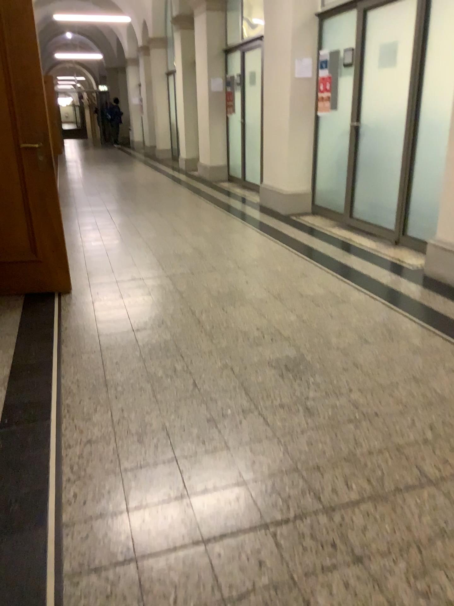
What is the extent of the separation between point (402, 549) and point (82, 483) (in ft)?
3.46

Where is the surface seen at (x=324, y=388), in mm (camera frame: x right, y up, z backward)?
(456, -427, -2332)

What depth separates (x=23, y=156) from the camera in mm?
3270

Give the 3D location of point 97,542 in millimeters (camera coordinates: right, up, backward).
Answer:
(-385, -733, -1497)

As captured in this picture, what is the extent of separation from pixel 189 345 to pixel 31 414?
92 cm

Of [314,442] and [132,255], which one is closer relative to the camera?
[314,442]

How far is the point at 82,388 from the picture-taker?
2.36 m

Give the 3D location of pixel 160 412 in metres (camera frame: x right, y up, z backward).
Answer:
(-0.28, -0.50, -2.16)

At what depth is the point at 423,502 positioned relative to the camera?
164 cm

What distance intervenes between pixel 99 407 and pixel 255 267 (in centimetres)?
226

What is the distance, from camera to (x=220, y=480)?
1.74m

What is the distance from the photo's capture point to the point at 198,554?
1.45 m

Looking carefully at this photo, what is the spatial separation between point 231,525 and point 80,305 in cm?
219

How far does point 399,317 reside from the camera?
10.2ft

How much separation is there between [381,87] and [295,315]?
2926mm

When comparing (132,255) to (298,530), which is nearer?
(298,530)

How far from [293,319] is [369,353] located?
588mm

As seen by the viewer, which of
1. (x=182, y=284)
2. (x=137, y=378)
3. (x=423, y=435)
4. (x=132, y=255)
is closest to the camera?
(x=423, y=435)

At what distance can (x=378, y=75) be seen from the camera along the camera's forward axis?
4.88 m

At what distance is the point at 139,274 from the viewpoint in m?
4.00

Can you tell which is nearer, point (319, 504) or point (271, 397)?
point (319, 504)

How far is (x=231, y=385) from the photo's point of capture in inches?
93.0

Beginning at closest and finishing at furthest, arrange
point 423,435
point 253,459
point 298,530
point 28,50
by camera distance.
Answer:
point 298,530
point 253,459
point 423,435
point 28,50
